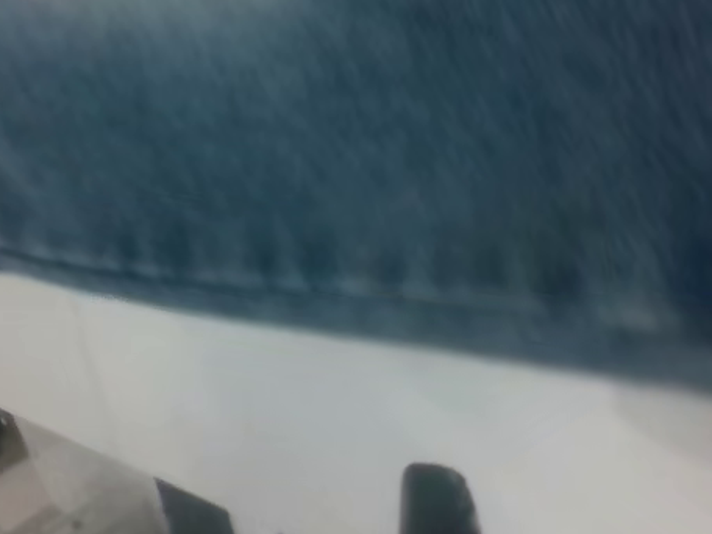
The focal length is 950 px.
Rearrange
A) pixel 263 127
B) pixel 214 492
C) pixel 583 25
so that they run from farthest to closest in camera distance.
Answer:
pixel 214 492, pixel 263 127, pixel 583 25

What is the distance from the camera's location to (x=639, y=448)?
0.520 feet

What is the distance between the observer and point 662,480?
15.8 centimetres

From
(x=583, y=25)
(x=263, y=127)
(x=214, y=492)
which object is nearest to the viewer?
(x=583, y=25)

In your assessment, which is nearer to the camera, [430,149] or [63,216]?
[430,149]

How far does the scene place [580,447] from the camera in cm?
16.7

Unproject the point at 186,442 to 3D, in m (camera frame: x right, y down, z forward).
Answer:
(-0.049, 0.051, 0.273)

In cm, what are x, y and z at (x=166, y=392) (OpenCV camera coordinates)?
(-5.4, 3.6, 26.8)

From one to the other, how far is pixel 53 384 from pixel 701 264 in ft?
0.816

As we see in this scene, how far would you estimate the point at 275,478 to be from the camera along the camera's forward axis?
0.804 feet

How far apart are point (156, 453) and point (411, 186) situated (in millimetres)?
160

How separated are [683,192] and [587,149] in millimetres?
15

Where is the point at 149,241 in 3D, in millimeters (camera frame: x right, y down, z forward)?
(-50, -6, 226)

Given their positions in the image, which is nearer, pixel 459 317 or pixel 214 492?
pixel 459 317

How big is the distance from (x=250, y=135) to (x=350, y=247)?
0.104ft

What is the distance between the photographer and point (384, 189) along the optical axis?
0.171 metres

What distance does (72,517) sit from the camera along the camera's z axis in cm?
148.8

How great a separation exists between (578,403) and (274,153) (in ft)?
0.245

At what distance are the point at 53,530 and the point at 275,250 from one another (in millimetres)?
1418

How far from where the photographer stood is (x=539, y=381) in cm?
16.7

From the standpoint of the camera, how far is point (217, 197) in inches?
8.08

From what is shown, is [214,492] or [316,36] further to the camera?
[214,492]

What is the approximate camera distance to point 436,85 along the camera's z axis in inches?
6.09
